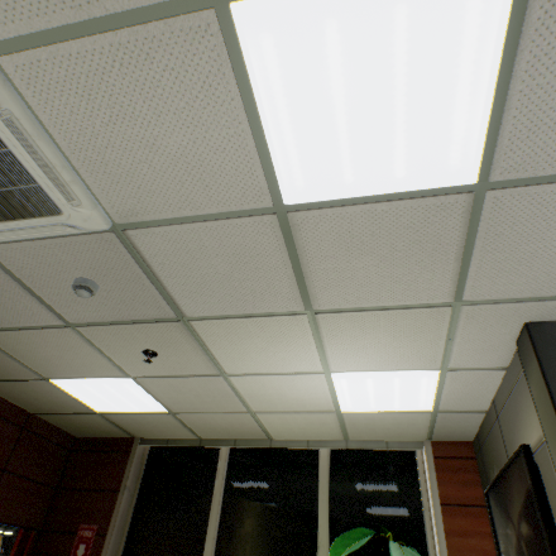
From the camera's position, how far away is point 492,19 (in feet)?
4.57

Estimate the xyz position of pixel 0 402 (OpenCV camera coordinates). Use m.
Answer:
(-3.34, 1.50, 4.92)

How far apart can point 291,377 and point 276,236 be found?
190 centimetres

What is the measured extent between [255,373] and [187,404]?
1250 mm

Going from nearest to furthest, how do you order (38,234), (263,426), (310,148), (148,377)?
(310,148) → (38,234) → (148,377) → (263,426)

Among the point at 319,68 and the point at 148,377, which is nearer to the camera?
the point at 319,68

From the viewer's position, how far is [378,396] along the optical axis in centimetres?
401

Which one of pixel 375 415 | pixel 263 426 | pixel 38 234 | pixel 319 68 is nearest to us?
pixel 319 68

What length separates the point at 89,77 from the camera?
1.68 metres

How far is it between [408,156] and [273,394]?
119 inches

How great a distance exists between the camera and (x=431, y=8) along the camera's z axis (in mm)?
1381

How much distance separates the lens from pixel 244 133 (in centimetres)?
182

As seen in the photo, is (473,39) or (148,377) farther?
(148,377)

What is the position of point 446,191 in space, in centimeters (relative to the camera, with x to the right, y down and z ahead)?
(84, -43, 200)

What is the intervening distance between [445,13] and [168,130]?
120 cm

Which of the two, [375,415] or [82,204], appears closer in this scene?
[82,204]

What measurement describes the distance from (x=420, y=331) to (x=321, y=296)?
33.6 inches

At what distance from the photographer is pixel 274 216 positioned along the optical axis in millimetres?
2213

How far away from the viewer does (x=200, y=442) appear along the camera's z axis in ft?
18.4

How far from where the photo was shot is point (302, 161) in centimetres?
192

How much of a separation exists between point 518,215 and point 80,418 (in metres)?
5.49

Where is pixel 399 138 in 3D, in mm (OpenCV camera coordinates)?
(540, -618, 1780)

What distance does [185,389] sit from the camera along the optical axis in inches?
168
